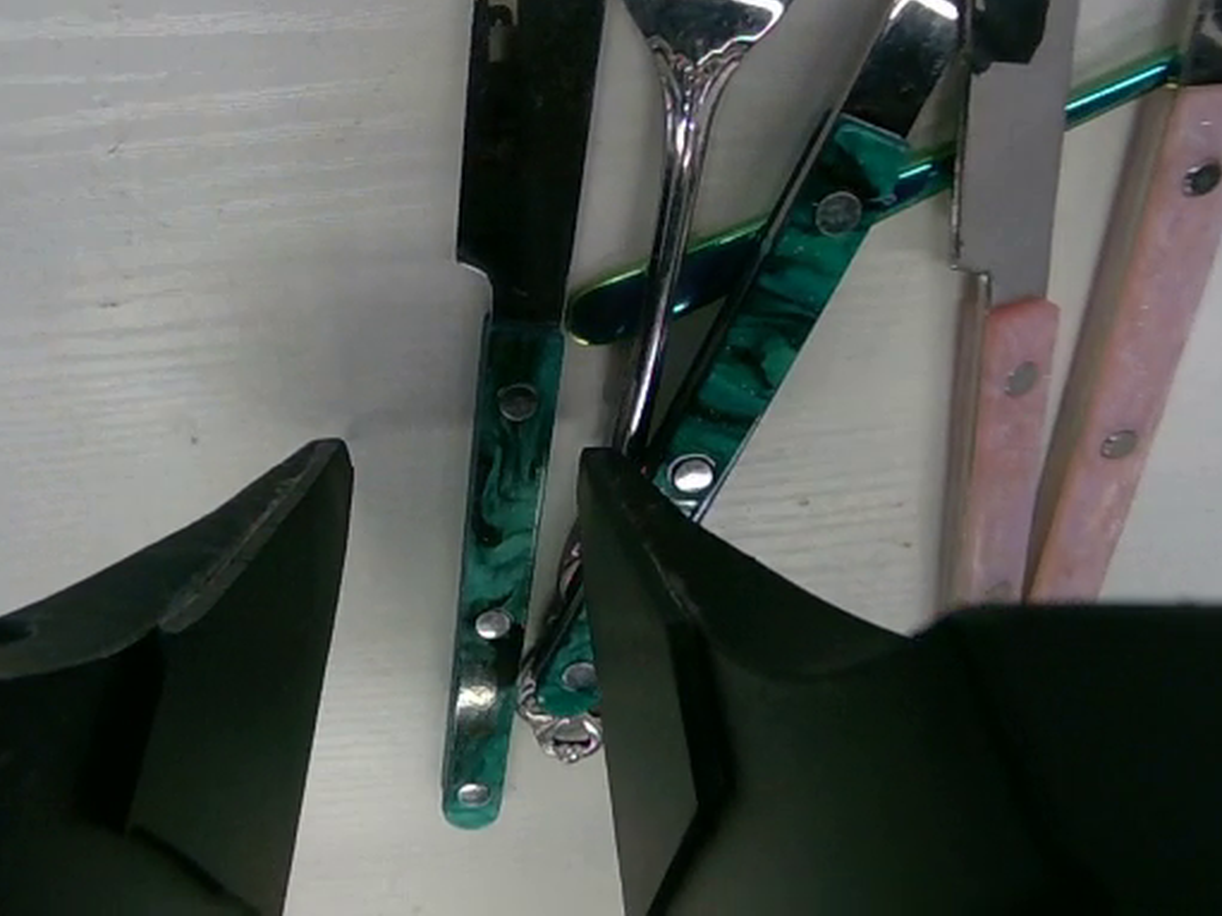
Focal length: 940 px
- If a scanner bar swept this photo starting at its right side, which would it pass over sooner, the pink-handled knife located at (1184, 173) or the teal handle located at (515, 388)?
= the pink-handled knife
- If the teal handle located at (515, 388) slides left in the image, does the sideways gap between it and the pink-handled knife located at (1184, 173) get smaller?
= no
